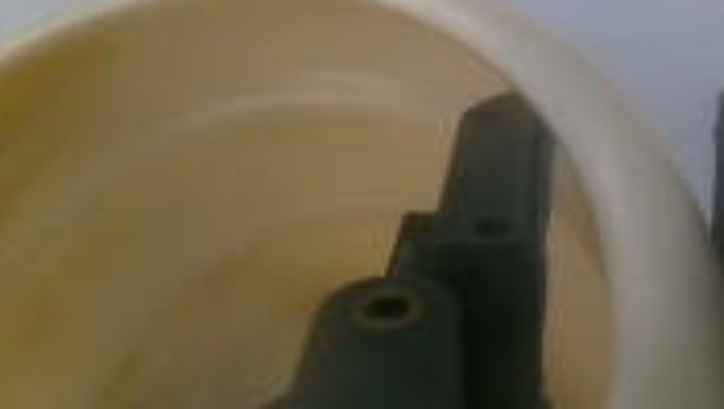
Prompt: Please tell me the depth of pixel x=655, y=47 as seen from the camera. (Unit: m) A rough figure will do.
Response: 0.20 m

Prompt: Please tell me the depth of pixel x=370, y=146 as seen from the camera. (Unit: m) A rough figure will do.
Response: 0.16 m

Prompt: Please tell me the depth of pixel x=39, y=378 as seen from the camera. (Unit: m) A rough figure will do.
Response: 0.15 m

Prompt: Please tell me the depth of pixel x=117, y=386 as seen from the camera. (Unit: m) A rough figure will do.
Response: 0.16 m

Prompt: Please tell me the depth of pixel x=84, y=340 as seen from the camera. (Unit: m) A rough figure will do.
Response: 0.16 m

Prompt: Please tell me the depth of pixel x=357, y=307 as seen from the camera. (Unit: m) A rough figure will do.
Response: 0.07 m

